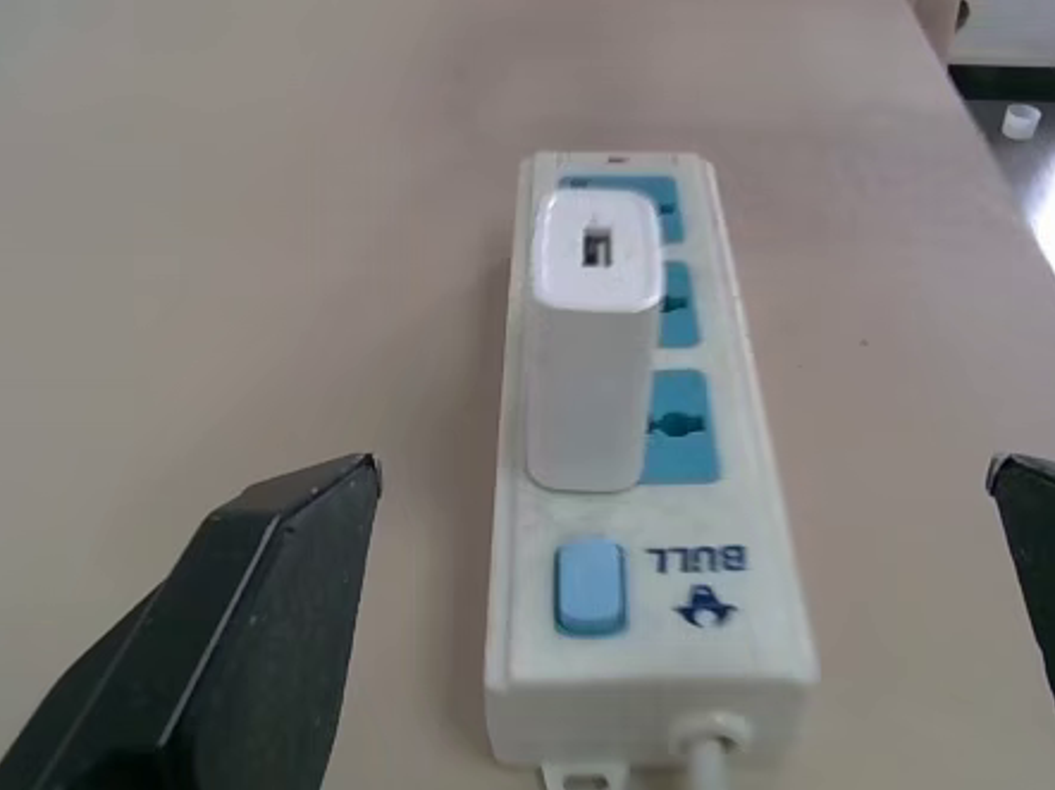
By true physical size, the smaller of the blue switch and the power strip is the blue switch.
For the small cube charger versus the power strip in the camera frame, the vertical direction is up.
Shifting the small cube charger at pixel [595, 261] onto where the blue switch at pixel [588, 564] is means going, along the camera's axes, 0.001 m left, 0.053 m down and 0.007 m forward.
